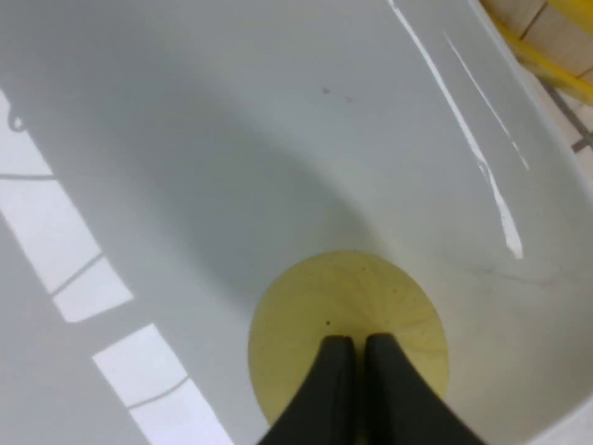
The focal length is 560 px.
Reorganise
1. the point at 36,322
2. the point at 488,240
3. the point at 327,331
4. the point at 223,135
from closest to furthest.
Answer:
the point at 327,331 < the point at 488,240 < the point at 223,135 < the point at 36,322

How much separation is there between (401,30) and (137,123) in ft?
0.290

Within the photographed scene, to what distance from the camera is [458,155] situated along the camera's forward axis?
0.157 metres

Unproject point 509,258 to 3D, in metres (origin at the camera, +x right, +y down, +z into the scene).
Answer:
(0.060, 0.010, 0.155)

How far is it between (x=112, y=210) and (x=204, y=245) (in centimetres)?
3.4

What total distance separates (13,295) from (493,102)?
0.558ft

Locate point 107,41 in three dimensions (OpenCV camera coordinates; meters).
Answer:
(-0.060, -0.058, 0.187)

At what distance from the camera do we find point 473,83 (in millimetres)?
149

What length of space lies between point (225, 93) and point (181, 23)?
26mm

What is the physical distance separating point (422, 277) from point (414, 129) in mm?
44

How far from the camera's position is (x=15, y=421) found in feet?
0.674

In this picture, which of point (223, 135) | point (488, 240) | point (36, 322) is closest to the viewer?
point (488, 240)

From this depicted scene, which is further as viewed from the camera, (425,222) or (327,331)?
(425,222)

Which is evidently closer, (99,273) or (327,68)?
(327,68)

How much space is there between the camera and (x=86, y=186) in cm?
19.2

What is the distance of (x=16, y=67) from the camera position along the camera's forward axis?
195mm

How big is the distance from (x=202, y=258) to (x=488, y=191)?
0.299 ft

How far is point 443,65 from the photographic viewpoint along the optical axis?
0.153 meters

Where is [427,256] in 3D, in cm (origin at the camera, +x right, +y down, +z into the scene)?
(3.9, 1.0, 16.3)

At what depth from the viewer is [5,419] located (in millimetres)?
206

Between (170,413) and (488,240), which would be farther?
(170,413)

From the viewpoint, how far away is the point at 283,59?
17.1 centimetres

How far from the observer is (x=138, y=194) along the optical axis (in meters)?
0.188
